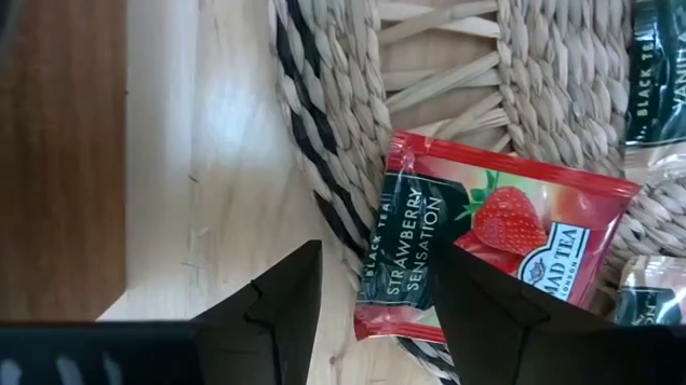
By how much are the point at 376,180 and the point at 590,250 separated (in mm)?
66

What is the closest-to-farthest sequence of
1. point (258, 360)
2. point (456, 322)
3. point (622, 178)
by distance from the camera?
point (258, 360) < point (456, 322) < point (622, 178)

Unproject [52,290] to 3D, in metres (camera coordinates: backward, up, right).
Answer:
(-0.074, -0.021, -0.062)

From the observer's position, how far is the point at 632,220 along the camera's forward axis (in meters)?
0.111

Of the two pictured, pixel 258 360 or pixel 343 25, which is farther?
pixel 343 25

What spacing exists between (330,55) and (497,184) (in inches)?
2.29

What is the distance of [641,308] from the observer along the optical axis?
11.1 centimetres

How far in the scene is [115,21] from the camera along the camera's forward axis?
8.7 cm

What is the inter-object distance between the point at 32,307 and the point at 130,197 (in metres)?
0.038

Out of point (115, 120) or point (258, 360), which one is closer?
point (258, 360)

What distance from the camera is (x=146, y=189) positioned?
0.102m

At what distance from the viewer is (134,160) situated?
0.100 metres

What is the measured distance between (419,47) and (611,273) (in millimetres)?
98

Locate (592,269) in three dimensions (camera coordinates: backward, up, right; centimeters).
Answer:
(-10.2, -2.3, 7.4)

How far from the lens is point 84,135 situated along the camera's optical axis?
8.1 cm

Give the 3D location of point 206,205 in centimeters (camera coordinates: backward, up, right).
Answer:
(-10.4, -0.4, -4.0)

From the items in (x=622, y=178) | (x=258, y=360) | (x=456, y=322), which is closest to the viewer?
(x=258, y=360)

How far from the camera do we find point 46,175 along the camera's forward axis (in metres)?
0.070

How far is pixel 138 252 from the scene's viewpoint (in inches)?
4.13

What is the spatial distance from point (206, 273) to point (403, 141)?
7.1 centimetres

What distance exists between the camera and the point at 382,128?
0.100 m

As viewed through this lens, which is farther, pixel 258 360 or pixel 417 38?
pixel 417 38

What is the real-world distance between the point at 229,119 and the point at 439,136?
60 millimetres
